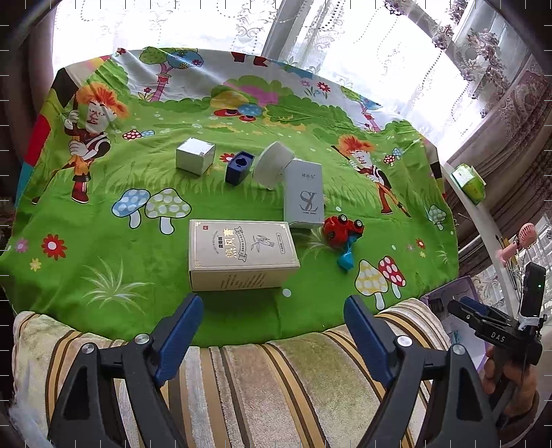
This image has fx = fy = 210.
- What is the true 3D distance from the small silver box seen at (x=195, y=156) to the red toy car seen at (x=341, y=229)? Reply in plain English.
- It comes to 8.5 in.
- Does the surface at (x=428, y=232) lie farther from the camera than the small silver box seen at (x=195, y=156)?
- Yes.
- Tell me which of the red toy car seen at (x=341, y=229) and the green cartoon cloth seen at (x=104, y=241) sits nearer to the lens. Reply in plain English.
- Pretty sure it's the green cartoon cloth.
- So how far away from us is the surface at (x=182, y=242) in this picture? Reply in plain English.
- The depth is 8.6 in.
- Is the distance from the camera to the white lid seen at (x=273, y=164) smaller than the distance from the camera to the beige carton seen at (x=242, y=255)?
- No.
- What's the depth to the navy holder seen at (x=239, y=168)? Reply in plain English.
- The depth is 11.0 in.
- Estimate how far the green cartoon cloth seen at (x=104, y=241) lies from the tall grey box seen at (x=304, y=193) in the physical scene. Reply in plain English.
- Roughly 9.4 in.
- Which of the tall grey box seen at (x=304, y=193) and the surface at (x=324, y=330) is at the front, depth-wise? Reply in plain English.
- The surface at (x=324, y=330) is the nearer one.
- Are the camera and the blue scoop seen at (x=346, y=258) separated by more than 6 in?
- Yes.
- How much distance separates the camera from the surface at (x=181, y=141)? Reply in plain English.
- 12.4 in.
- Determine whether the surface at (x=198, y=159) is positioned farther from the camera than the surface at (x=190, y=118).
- No.
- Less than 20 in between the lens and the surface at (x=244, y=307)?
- Yes.
